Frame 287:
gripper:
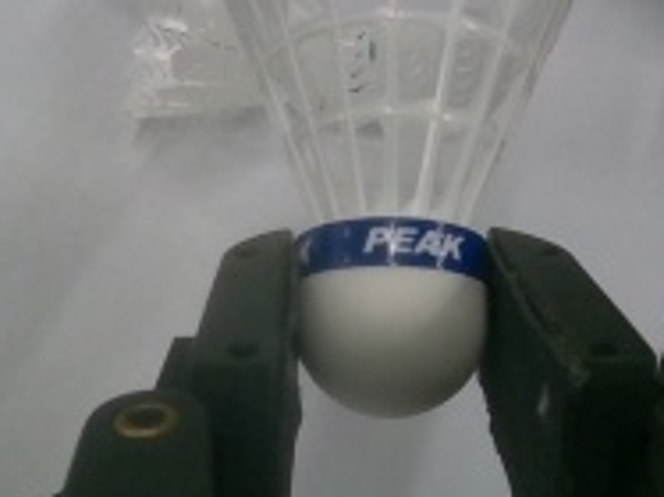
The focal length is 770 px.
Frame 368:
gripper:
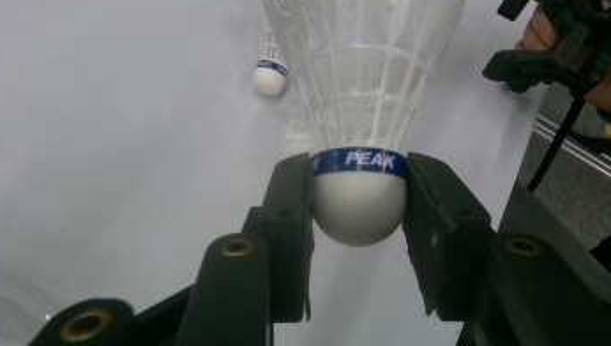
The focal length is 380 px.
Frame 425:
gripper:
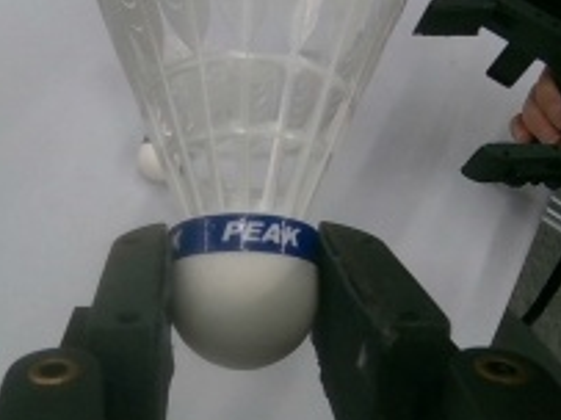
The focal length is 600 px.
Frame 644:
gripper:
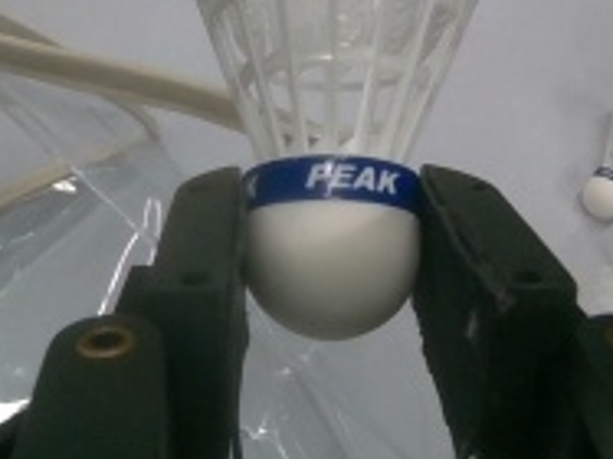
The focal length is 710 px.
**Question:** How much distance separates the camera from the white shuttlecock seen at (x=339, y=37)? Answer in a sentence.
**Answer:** The white shuttlecock seen at (x=339, y=37) appears at a camera distance of 0.091 m.

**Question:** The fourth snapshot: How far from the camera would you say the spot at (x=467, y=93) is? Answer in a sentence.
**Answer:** Relative to the camera, the spot at (x=467, y=93) sits at a depth of 0.439 m.

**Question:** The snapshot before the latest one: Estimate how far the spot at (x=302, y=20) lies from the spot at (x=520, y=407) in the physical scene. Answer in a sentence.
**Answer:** Going straight from the spot at (x=520, y=407) to the spot at (x=302, y=20) covers 0.061 m.

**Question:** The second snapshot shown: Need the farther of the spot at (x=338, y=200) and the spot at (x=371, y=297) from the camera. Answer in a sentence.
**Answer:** Between the spot at (x=371, y=297) and the spot at (x=338, y=200), the one that lies farther from the camera is the spot at (x=371, y=297).

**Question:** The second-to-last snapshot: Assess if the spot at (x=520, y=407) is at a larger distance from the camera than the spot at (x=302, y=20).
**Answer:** no

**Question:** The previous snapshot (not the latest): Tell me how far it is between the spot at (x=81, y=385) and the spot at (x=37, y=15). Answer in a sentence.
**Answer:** The vector from the spot at (x=81, y=385) to the spot at (x=37, y=15) has a length of 0.379 m.

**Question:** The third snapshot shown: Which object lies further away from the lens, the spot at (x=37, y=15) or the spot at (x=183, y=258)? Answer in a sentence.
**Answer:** Between the spot at (x=183, y=258) and the spot at (x=37, y=15), the one that lies farther from the camera is the spot at (x=37, y=15).

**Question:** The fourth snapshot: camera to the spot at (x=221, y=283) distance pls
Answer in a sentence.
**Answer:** Looking through the camera, the spot at (x=221, y=283) is about 0.076 m away.

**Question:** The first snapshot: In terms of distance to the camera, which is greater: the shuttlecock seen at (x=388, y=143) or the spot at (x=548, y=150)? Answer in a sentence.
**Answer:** Depth comparison of the shuttlecock seen at (x=388, y=143) and the spot at (x=548, y=150): the farther is the spot at (x=548, y=150).

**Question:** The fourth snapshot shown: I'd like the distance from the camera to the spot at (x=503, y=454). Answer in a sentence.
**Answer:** The spot at (x=503, y=454) has a depth from the camera of 0.083 m.

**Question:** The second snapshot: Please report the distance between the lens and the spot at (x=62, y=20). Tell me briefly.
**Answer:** The camera depth at the spot at (x=62, y=20) is 0.314 m.

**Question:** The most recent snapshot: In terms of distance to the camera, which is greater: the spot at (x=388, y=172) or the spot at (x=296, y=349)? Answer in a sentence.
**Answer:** Comparing how far the spot at (x=388, y=172) and the spot at (x=296, y=349) are from the camera, the farther is the spot at (x=296, y=349).

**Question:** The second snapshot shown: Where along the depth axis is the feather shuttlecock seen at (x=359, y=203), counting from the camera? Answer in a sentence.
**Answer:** The range from the camera to the feather shuttlecock seen at (x=359, y=203) is 0.090 m.

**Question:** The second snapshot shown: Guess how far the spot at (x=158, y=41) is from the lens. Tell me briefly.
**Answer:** The spot at (x=158, y=41) is at a depth of 0.324 m.

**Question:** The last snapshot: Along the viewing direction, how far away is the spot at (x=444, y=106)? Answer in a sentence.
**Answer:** The distance between the lens and the spot at (x=444, y=106) is 0.431 m.

